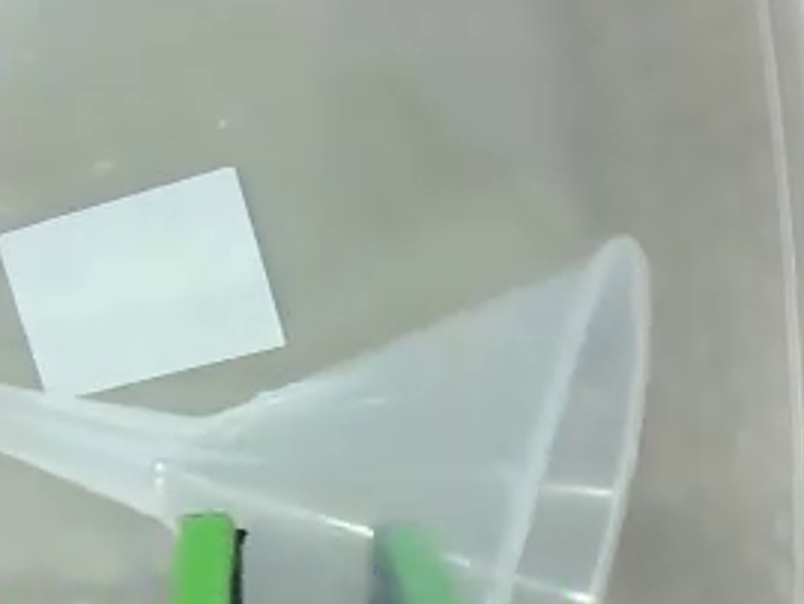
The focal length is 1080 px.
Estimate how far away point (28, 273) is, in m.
0.215
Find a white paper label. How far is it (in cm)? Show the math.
Pixel: (138, 276)
Edge pixels: (22, 324), (260, 255)
Span in pixels = sqrt((260 - 22)^2 + (324 - 255)^2) = 248 px
Actual span ≈ 5.1 cm
Distance = focal length * actual span / span in pixels = 1080 * 5.1 / 248 = 22.2 cm
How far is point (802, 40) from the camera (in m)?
0.182
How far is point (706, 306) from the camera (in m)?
0.198
